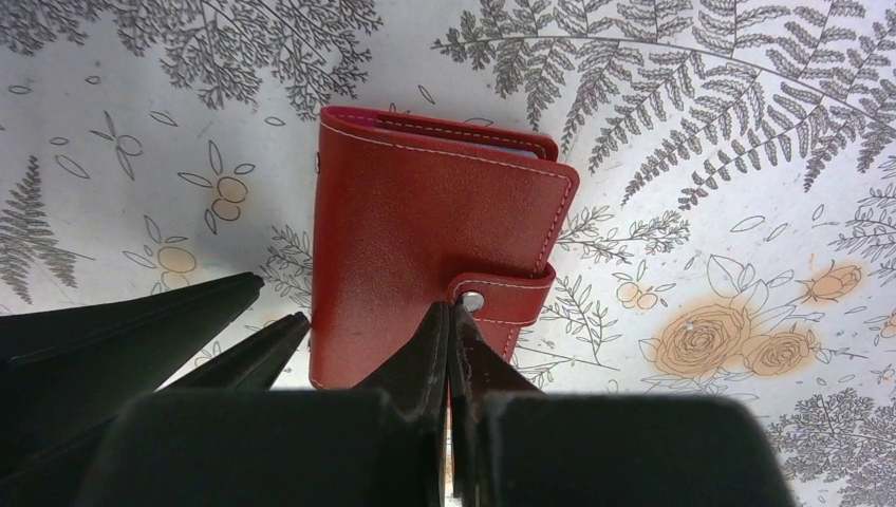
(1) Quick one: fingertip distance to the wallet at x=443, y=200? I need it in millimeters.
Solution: 38 mm
